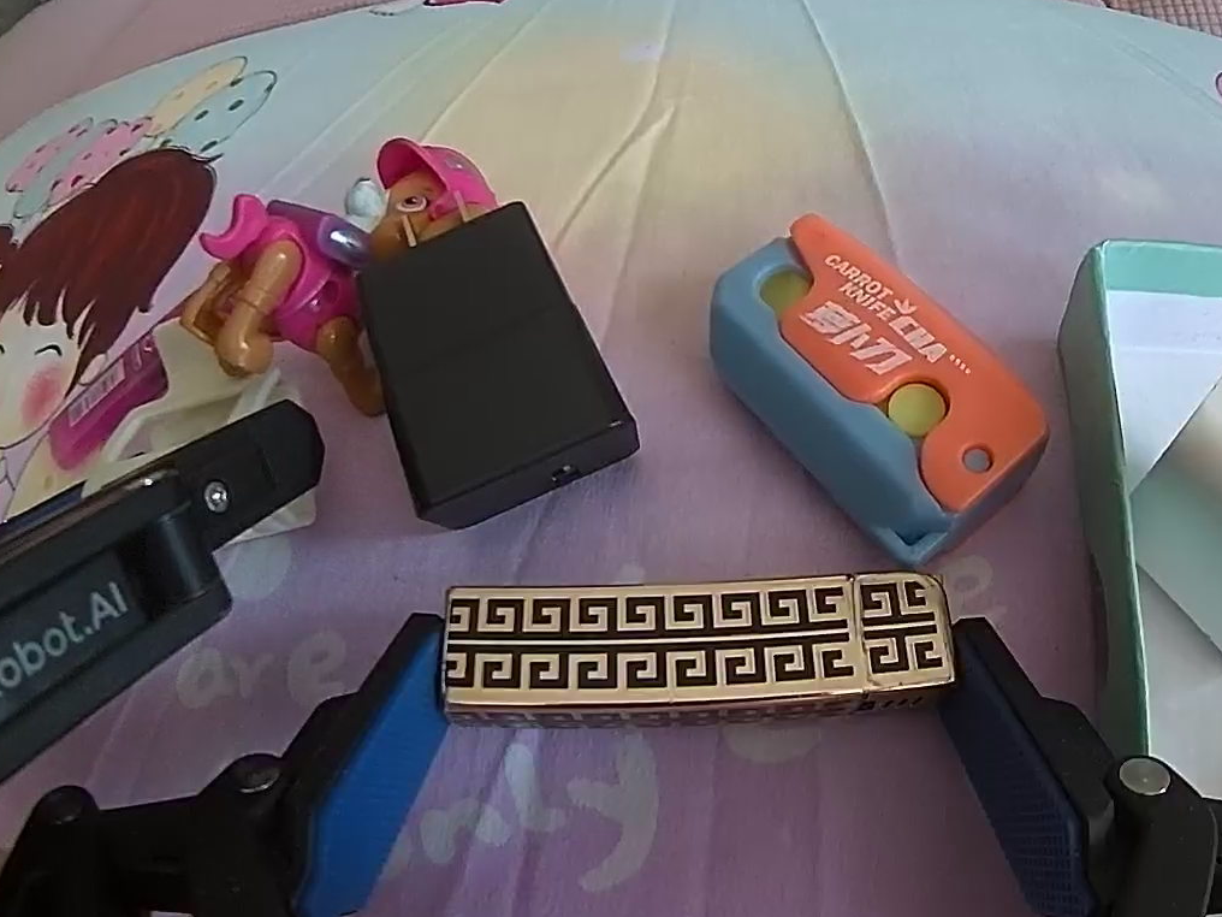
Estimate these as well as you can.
So in this shot, is the teal-rimmed box near (1114, 266) right or left of the gold patterned bar?
Right.
Is the gold patterned bar located up or down from the teal-rimmed box near (1114, 266), as seen in the picture?
Down.
Is the gold patterned bar narrow enough for a parallel gripper with a 1 cm stroke? (Y/N)
N.
